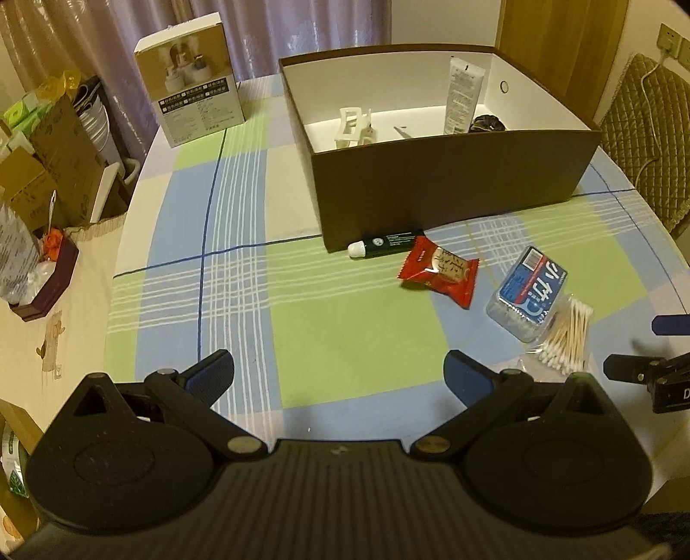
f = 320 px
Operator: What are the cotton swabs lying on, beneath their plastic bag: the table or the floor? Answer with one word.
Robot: Table
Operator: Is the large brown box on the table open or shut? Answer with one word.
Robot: Open
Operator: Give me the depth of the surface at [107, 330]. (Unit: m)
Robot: It's about 0.281m away.
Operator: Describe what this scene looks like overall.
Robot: A gripper reaches over a table covered with a blue, green and white checked cloth. Several small items lie on the cloth near a big brown box, and a smaller carton stands at the back. Cluttered cardboard boxes sit on the floor to the left, with shiny curtains behind the table.
